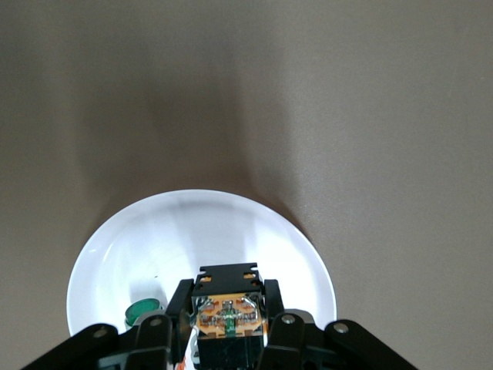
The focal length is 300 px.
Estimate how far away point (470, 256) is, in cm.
21.1
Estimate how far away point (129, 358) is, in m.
0.089
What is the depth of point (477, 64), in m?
0.186
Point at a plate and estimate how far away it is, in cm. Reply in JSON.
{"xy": [155, 244], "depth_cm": 20.5}
